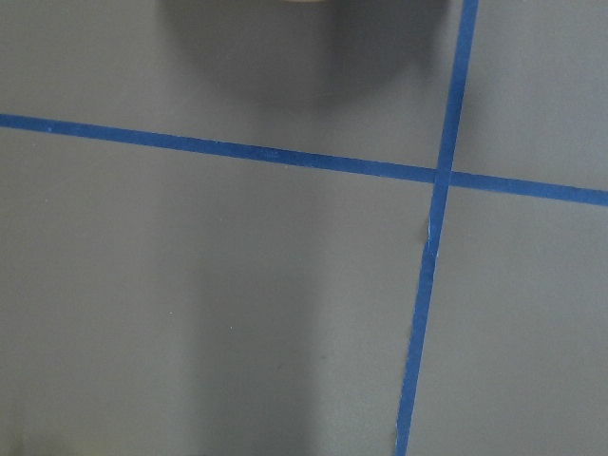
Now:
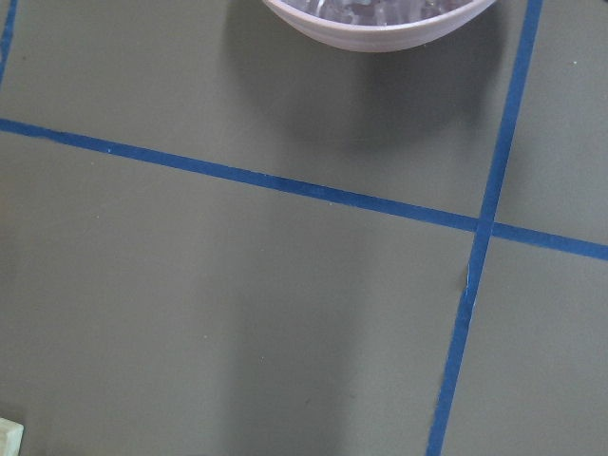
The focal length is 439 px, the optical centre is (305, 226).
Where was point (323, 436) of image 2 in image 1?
[298, 398]
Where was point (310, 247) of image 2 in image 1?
[269, 213]
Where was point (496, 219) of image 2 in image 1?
[453, 168]
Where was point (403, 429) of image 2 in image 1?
[376, 384]
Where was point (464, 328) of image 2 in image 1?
[428, 279]
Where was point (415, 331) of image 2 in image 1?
[381, 287]
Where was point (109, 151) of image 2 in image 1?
[50, 130]
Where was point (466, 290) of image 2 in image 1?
[429, 242]
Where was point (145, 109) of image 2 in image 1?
[83, 82]
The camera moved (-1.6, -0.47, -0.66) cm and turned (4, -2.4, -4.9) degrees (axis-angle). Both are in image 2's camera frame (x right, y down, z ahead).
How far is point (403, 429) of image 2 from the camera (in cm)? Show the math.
Match in image 1: (376, 384)
Lens distortion: small
Without the rotation = (376, 384) rotated by (-4, 2.4, 4.9) degrees = (382, 427)
Shift in x = 382 - 403 = -21 px
Pixels from centre = 382 - 305 = 77 px
Depth = (focal length × move right - pixels from centre × move ahead) / shift = (439 × (-1.6) - 77 × (-0.66)) / (-21) = (-702.4 - (-50.82)) / (-21) = -651.58 / (-21) = 31.0 cm
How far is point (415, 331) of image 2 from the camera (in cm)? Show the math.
Match in image 1: (381, 287)
Lens distortion: small
Without the rotation = (381, 287) rotated by (-4, 2.4, 4.9) degrees = (394, 326)
Shift in x = 394 - 415 = -21 px
Pixels from centre = 394 - 305 = 89 px
Depth = (focal length × move right - pixels from centre × move ahead) / shift = (439 × (-1.6) - 89 × (-0.66)) / (-21) = (-702.4 - (-58.74)) / (-21) = -643.66 / (-21) = 30.7 cm
